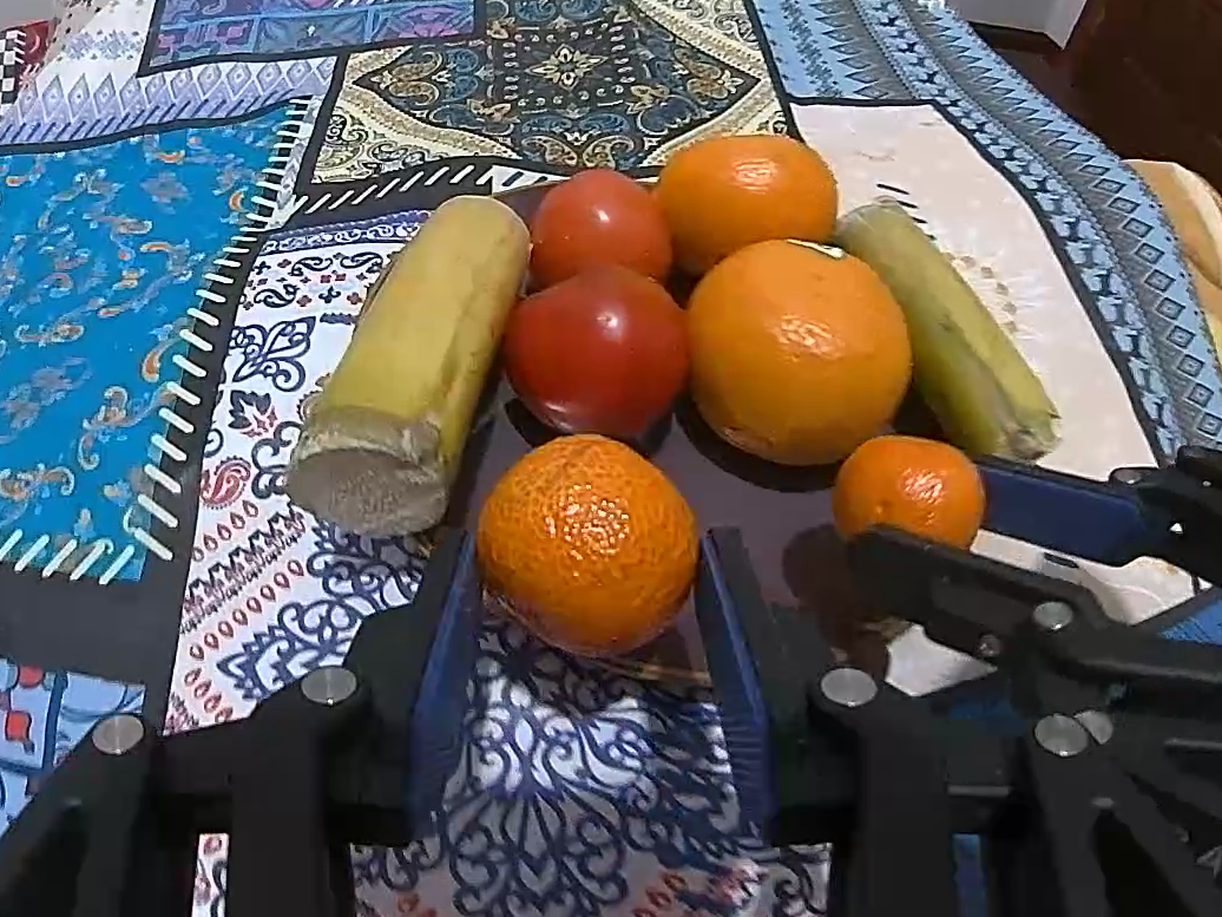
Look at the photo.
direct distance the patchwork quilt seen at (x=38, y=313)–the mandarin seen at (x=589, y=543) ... 24.2 cm
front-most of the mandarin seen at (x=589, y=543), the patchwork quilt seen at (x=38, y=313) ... the mandarin
